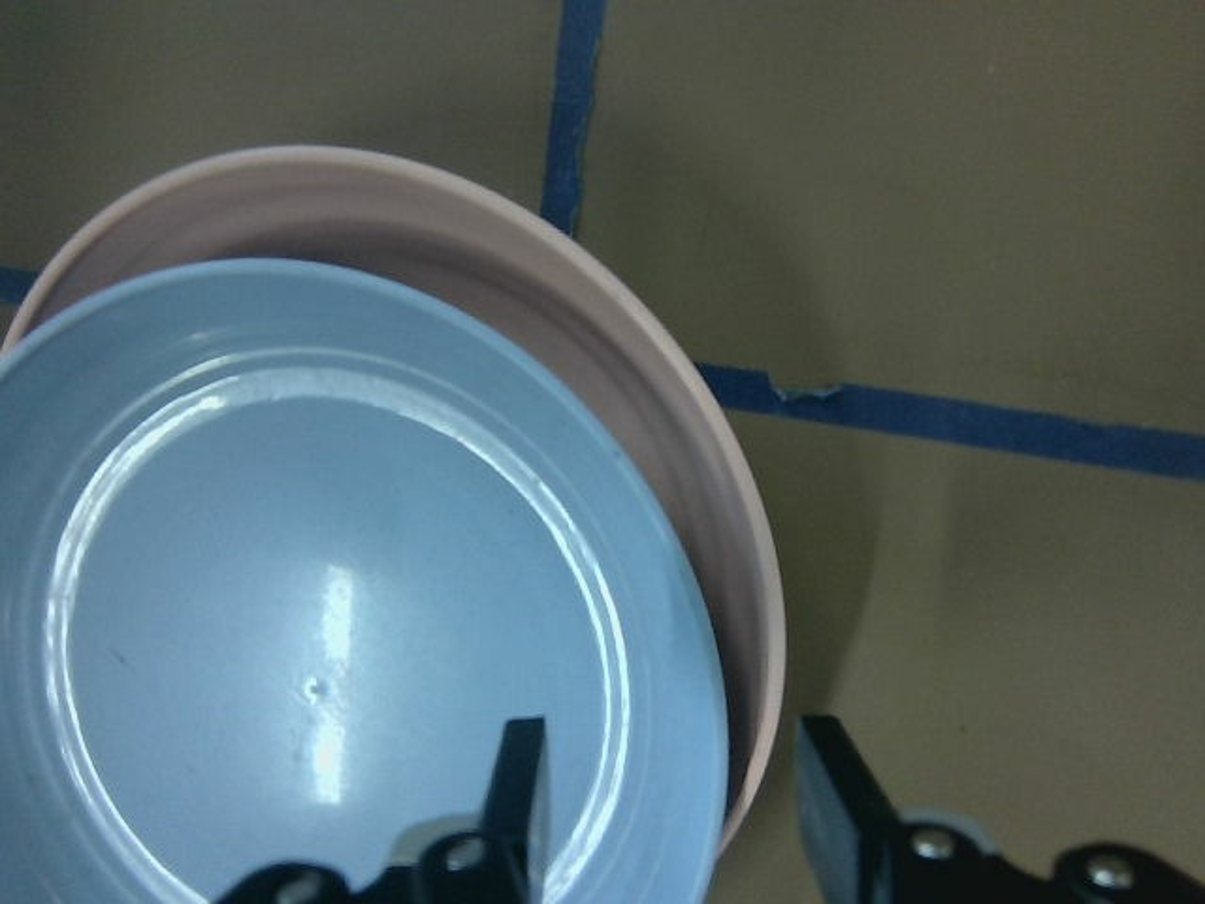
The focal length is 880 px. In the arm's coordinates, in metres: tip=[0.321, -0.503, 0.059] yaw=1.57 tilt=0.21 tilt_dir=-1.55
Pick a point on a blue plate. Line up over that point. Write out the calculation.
Blue plate: pixel (321, 537)
Spot straight below the gripper: (684, 721)
Offset right in the picture ≈ -0.093 m
Offset up in the picture ≈ 0.032 m
Picture right, in the arm's axes = (cos(yaw), sin(yaw)) = (cos(1.57), sin(1.57)) = (0.001, 1.000)
Picture up, in the arm's axes = (-sin(yaw), cos(yaw)) = (-1.000, 0.001)
Move = offset right × picture right + offset up × picture up = -0.093 × (0.001, 1.000) + 0.032 × (-1.000, 0.001) = (-0.032, -0.093) m
Goal = tip + move = (0.321, -0.503) + (-0.032, -0.093) = (0.289, -0.596) m
Length of the move = √((-0.032)² + (-0.093)²) = 0.098 m
Already lined up (within 0.02 m)? 0.098 ≥ 0.02, so no
